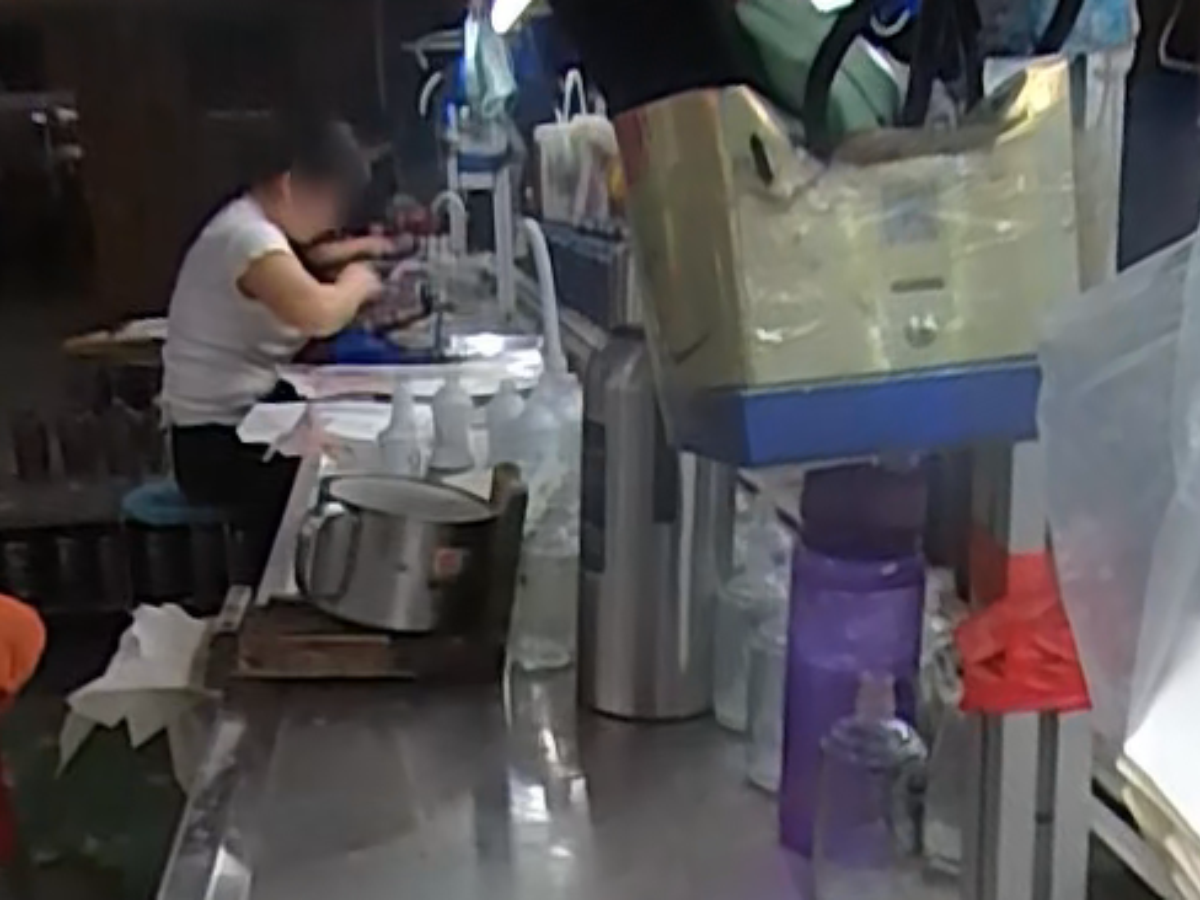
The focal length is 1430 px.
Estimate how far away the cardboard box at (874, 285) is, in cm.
57.1
